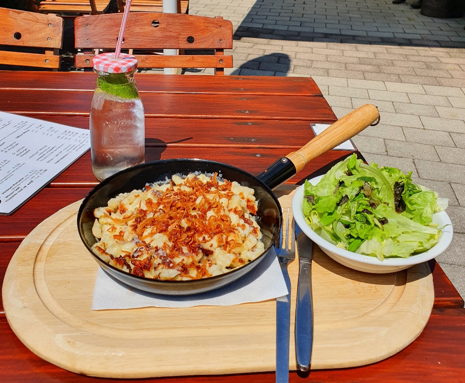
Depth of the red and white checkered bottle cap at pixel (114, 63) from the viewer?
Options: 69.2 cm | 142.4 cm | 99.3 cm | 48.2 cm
69.2 cm
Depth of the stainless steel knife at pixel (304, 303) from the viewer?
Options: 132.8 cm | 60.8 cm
60.8 cm
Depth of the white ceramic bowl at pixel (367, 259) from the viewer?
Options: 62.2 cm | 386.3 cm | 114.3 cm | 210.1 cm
62.2 cm
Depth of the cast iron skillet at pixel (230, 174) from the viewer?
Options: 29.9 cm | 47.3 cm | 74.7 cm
74.7 cm
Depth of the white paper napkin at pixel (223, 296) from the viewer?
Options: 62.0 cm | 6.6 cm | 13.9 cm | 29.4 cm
62.0 cm
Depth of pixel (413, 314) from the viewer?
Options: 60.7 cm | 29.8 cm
60.7 cm
